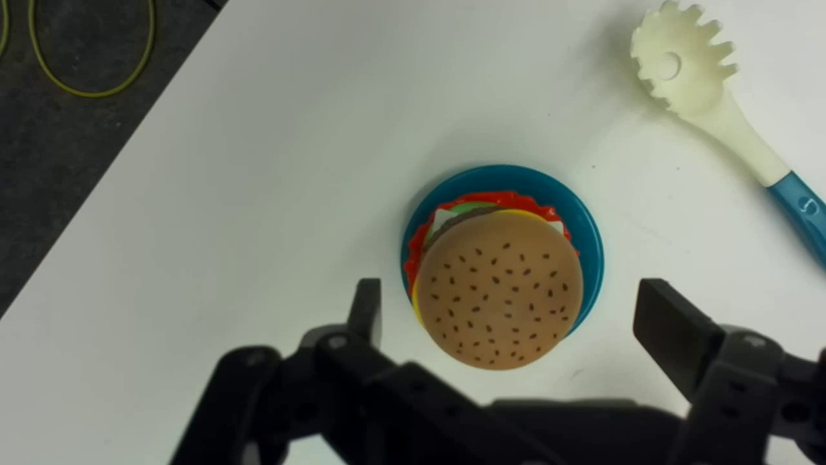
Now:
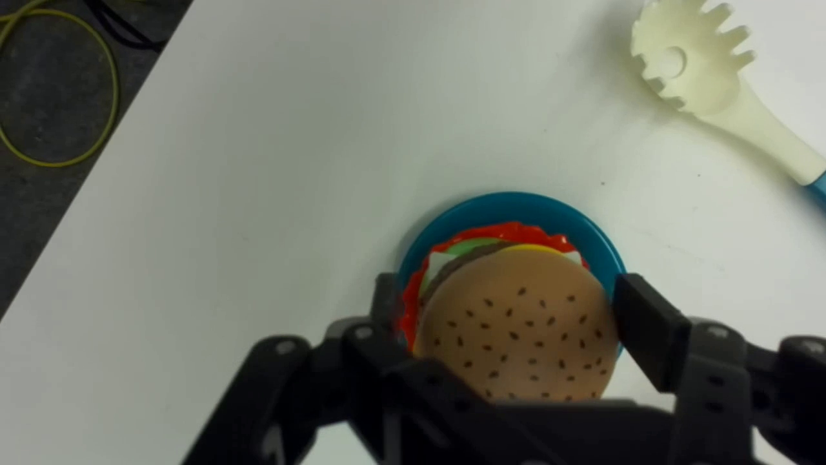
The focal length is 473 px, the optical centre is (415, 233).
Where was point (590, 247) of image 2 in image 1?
[574, 220]
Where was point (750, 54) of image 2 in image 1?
[734, 67]
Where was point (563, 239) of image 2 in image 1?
[551, 210]
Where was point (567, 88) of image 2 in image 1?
[573, 79]
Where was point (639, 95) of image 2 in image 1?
[634, 93]
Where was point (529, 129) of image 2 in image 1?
[535, 112]
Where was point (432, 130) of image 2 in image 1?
[450, 104]
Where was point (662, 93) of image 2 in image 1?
[653, 93]
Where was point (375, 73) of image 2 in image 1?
[406, 48]
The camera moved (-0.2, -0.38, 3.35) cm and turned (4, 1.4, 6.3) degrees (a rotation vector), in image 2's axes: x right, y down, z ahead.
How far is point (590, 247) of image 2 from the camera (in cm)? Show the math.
Match in image 1: (574, 220)
Lens distortion: small
Without the rotation = (574, 220) rotated by (-4, -1.4, -6.3) degrees = (561, 236)
Disparity in x = 561 - 590 = -29 px
Pixels from centre = 561 - 415 = 146 px
Depth = (focal length * move right - pixels from centre * move ahead) / disparity = (473 * (-0.2) - 146 * 3.35) / (-29) = (-94.6 - 489.1) / (-29) = -583.7 / (-29) = 20.1 cm
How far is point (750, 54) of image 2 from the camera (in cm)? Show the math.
Match in image 1: (734, 67)
Lens distortion: small
Without the rotation = (734, 67) rotated by (-4, -1.4, -6.3) degrees = (693, 74)
Disparity in x = 693 - 750 = -57 px
Pixels from centre = 693 - 415 = 278 px
Depth = (focal length * move right - pixels from centre * move ahead) / disparity = (473 * (-0.2) - 278 * 3.35) / (-57) = (-94.6 - 931.3) / (-57) = -1025.9 / (-57) = 18.0 cm
